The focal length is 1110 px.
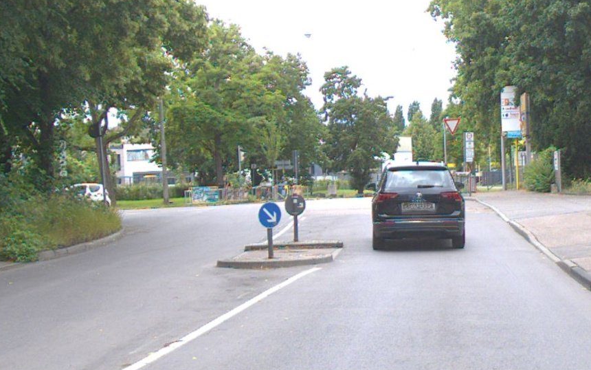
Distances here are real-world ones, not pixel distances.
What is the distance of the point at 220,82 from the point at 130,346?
6538 centimetres

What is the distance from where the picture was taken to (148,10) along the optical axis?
3021cm

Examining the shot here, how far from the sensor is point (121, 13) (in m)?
30.0

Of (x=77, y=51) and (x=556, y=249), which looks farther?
(x=77, y=51)

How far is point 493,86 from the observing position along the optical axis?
197 feet

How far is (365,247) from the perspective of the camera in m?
22.1

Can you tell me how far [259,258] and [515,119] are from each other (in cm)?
3771

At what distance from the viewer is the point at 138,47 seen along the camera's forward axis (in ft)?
116

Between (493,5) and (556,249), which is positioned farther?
(493,5)

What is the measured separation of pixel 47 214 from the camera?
2668 cm

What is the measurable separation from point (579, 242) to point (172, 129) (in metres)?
55.2

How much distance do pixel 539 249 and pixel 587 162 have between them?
28091mm

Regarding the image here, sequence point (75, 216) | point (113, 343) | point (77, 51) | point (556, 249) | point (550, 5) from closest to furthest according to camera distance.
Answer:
point (113, 343) → point (556, 249) → point (75, 216) → point (77, 51) → point (550, 5)

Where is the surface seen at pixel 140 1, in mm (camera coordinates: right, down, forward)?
(-4059, -4606, 30012)

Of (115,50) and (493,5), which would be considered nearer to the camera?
(115,50)

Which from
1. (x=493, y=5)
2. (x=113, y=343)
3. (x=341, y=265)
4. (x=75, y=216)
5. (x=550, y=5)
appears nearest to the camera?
(x=113, y=343)

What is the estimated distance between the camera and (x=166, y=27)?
99.8ft

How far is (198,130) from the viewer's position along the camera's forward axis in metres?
73.8

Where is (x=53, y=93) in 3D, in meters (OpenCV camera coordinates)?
(-6.84, -2.47, 32.73)

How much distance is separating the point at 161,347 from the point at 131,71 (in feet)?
90.2

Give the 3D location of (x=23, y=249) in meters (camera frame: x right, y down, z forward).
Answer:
(-5.36, 1.23, 22.76)

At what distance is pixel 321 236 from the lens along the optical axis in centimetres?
2595

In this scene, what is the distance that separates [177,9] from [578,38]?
17.1 m
